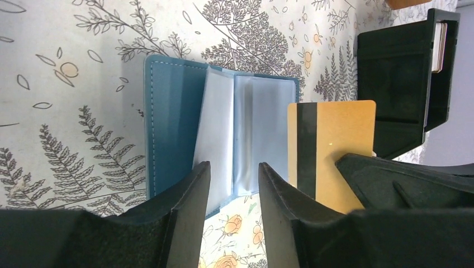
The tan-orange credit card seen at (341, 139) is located 7.0cm from the end effector's fingertips.
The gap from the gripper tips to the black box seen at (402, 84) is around 24.0cm.
